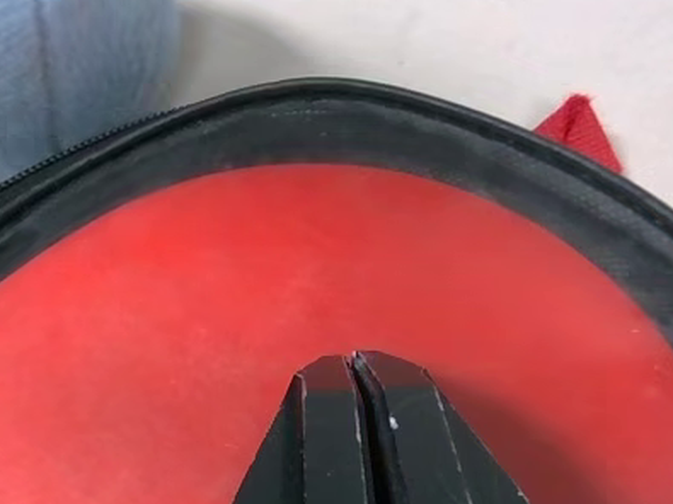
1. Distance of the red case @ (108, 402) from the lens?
~10.9 cm
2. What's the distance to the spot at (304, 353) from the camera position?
~11.1 cm
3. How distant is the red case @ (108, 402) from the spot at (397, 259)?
~5.6 cm
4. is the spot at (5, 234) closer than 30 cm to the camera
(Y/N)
Y
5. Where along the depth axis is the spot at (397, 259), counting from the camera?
~12.1 cm
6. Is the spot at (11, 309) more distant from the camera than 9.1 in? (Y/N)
N
